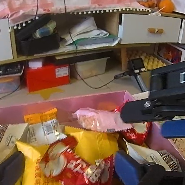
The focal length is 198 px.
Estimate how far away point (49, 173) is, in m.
0.16
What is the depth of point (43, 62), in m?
0.98
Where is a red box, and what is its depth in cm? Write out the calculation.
Location: (47, 76)
Opposite edges: (25, 80), (69, 72)
Span in the image = sqrt((69 - 25)^2 + (80 - 72)^2) = 45 px
Actual span: about 22.9 cm
Depth = focal length * actual span / span in the image = 198 * 22.9 / 45 = 100.8 cm
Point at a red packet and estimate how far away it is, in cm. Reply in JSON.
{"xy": [83, 170], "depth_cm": 15.1}
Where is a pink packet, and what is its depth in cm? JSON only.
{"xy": [93, 121], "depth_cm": 23.5}
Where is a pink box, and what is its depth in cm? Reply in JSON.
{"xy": [43, 104], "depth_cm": 28.9}
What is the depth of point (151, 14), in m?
0.94
